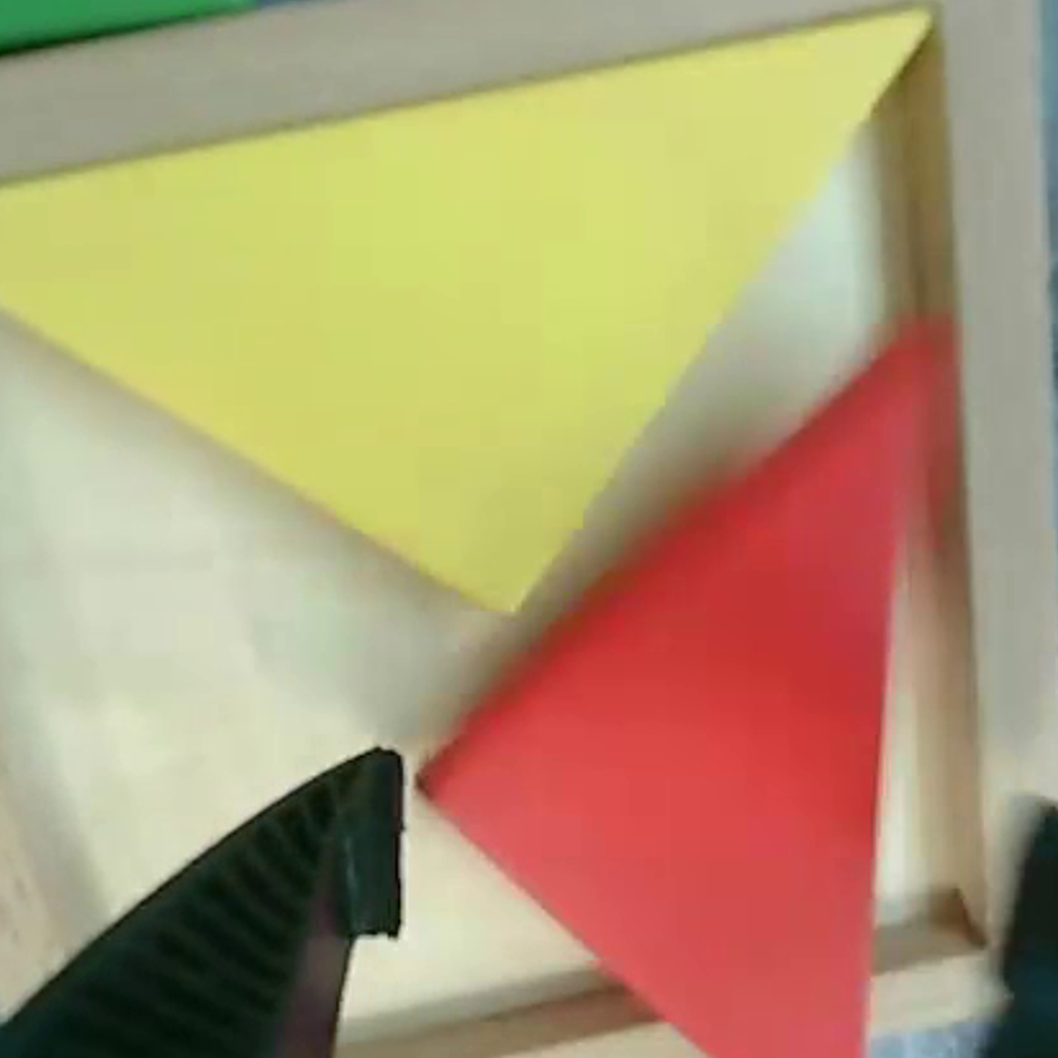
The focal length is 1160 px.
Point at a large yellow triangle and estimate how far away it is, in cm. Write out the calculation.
Pixel: (427, 306)
Opposite edges: (397, 108), (493, 605)
Size in the image = √((493 − 397)² + (605 − 108)²) = 506 px
Real size ≈ 4.5 cm
Distance = focal length × real size ÷ size in the image = 1160 × 4.5 ÷ 506 = 10.3 cm
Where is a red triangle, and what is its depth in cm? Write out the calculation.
Pixel: (674, 769)
Opposite edges: (489, 699), (879, 748)
Size in the image = √((879 − 489)² + (748 − 699)²) = 393 px
Real size ≈ 4.1 cm
Distance = focal length × real size ÷ size in the image = 1160 × 4.1 ÷ 393 = 12.1 cm
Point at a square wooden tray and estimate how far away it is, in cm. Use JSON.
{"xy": [119, 640], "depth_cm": 11.8}
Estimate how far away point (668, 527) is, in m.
0.118
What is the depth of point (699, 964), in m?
0.124
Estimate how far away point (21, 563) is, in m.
0.114
